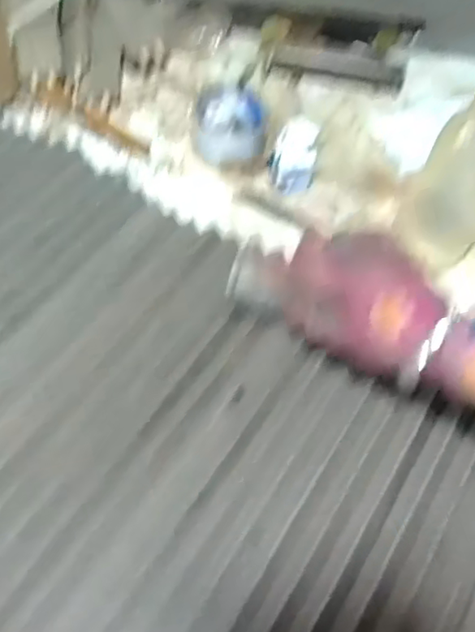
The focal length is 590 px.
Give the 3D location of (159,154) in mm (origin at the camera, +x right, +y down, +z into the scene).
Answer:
(-92, -188, 683)

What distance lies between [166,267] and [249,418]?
0.504 ft

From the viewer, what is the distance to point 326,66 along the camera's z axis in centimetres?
79.0

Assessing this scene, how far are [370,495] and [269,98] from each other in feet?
1.82

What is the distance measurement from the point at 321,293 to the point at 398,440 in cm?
12.5

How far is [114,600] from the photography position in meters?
0.37

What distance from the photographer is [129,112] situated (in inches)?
28.36

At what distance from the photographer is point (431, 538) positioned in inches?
16.06

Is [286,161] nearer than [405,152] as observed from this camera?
Yes

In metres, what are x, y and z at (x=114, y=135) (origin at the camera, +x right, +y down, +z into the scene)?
(-0.150, -0.218, 0.705)

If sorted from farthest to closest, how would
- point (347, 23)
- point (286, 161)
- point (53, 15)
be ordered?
1. point (347, 23)
2. point (53, 15)
3. point (286, 161)

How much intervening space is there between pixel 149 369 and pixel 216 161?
310mm

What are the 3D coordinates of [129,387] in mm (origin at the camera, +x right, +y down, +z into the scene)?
(-84, 55, 446)

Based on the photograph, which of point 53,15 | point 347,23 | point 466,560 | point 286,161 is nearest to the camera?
point 466,560

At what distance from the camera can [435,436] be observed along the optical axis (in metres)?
0.45

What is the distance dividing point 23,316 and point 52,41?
41.9cm

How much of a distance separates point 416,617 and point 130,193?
16.43 inches

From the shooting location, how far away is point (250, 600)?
14.63 inches

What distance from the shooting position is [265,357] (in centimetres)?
46.7

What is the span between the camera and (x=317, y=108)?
0.79m

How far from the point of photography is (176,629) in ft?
1.18

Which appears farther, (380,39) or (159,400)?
(380,39)

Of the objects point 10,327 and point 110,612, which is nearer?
point 110,612
